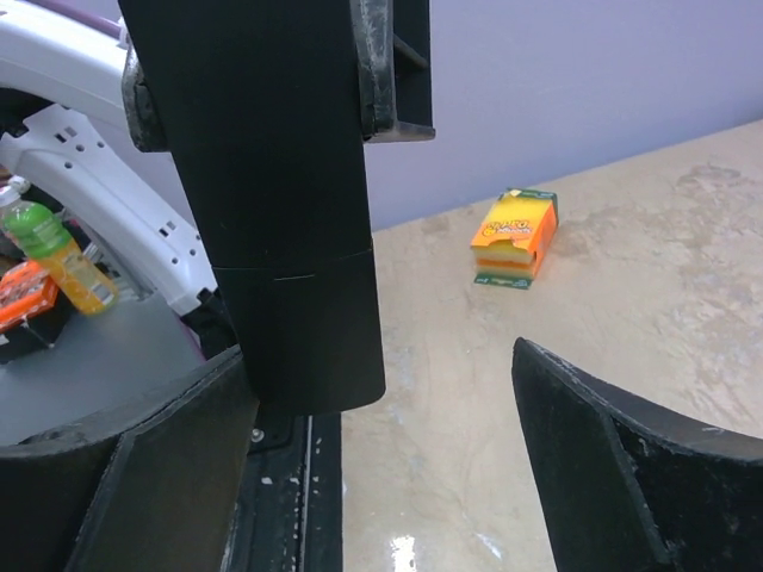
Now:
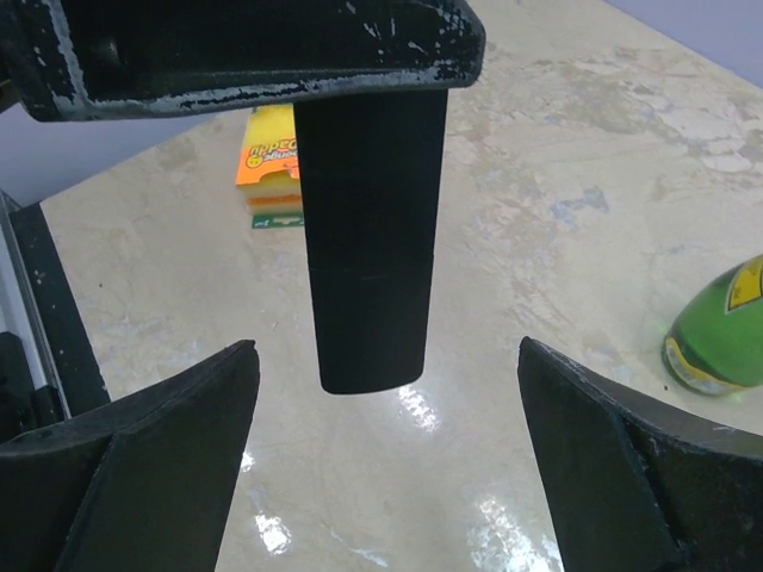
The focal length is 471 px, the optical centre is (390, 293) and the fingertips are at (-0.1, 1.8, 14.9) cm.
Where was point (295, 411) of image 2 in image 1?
[464, 415]
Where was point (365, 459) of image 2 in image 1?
[508, 467]
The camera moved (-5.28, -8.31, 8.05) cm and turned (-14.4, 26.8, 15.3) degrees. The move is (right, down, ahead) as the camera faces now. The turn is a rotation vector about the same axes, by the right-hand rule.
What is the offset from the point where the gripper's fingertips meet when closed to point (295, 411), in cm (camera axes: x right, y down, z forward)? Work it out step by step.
In image 1: (464, 415)
Lens distortion: small
With the camera's turn undone = (464, 415) rotated by (14.4, -26.8, -15.3) degrees = (255, 301)
Disparity in y = 301 - 411 = -110 px
Pixels from centre = 301 - 293 = 8 px
Depth = (focal length × move down - pixels from centre × move ahead) / disparity = (471 × (-8.31) - 8 × 8.05) / (-110) = (-3914.01 - 64.4) / (-110) = -3978.41 / (-110) = 36.2 cm
Right of the camera = (x - centre x) × depth / focal length = (295 - 390) × 36.2 / 471 = -7.3 cm
Down from the camera = (y - centre y) × depth / focal length = (411 - 293) × 36.2 / 471 = 9.1 cm
From the fingertips = (right, down, depth) - fingertips = (-7.3, 9.1, 36.2) - (-0.1, 1.8, 14.9) = (-7.2, 7.3, 21.3) cm
Between the fingers? no
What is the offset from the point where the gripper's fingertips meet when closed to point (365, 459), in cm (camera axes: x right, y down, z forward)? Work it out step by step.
In image 1: (508, 467)
Lens distortion: small
With the camera's turn undone = (508, 467) rotated by (14.4, -26.8, -15.3) degrees = (308, 333)
Disparity in y = 333 - 459 = -126 px
Pixels from centre = 333 - 293 = 40 px
Depth = (focal length × move down - pixels from centre × move ahead) / disparity = (471 × (-8.31) - 40 × 8.05) / (-126) = (-3914.01 - 322) / (-126) = -4236.01 / (-126) = 33.6 cm
Right of the camera = (x - centre x) × depth / focal length = (365 - 390) × 33.6 / 471 = -1.8 cm
Down from the camera = (y - centre y) × depth / focal length = (459 - 293) × 33.6 / 471 = 11.8 cm
From the fingertips = (right, down, depth) - fingertips = (-1.8, 11.8, 33.6) - (-0.1, 1.8, 14.9) = (-1.7, 10.0, 18.7) cm
Between the fingers? no
